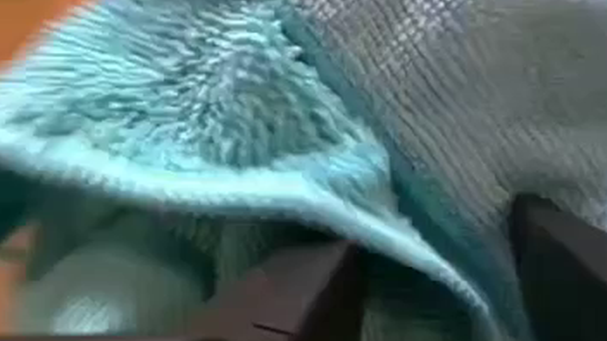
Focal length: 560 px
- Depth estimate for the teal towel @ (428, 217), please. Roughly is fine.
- 10 cm
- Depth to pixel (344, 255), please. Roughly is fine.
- 8 cm
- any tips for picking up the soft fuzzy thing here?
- pinch it by the raised edge and lift gently so it doesn't bunch up or slip.
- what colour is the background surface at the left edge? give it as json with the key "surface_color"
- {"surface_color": "orange"}
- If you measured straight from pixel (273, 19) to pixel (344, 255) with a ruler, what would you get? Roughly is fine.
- 4 cm
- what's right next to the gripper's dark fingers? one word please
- towel
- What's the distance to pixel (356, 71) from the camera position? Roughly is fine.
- 9 cm
